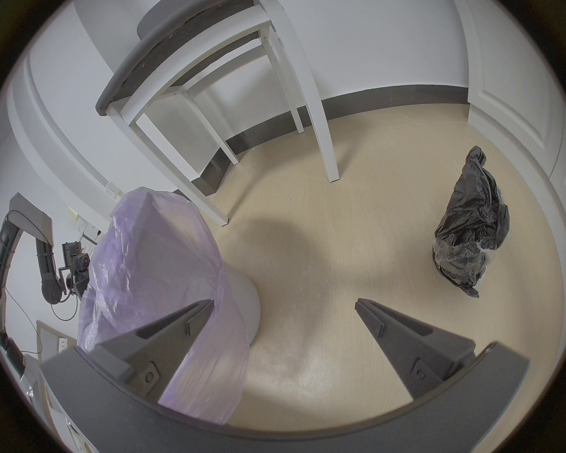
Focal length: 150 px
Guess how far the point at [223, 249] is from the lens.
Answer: Approximately 38.9 cm
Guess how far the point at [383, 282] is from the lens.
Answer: Approximately 20.5 cm
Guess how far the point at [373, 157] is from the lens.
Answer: Approximately 35.3 cm
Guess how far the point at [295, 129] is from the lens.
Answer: Approximately 61.8 cm
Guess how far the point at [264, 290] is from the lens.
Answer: Approximately 28.0 cm
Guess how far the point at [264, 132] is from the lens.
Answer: Approximately 64.1 cm
